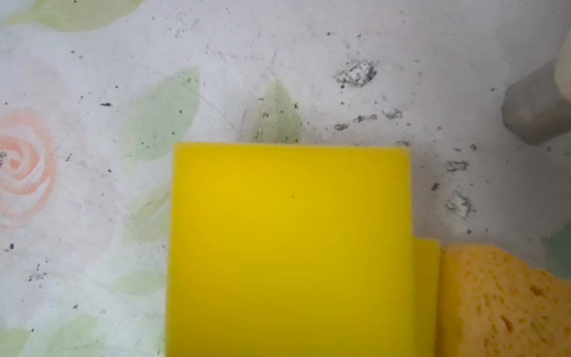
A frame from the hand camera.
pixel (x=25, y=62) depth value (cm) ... 17
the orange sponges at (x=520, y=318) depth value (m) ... 0.13
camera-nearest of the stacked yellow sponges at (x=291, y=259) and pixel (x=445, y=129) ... stacked yellow sponges at (x=291, y=259)
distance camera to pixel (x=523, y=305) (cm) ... 13
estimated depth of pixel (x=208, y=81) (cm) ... 17
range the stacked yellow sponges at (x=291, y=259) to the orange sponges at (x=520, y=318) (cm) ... 8
